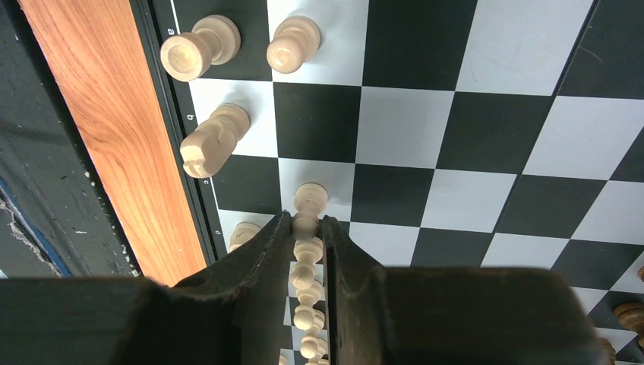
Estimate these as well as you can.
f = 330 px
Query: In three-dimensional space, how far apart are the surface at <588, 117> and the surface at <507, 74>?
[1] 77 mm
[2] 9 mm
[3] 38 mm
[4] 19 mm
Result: 3
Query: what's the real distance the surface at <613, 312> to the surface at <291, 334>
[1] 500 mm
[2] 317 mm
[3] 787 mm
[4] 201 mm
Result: 4
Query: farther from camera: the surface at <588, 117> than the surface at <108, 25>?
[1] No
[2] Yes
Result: 1
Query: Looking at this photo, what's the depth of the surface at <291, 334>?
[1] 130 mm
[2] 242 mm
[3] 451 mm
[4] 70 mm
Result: 2
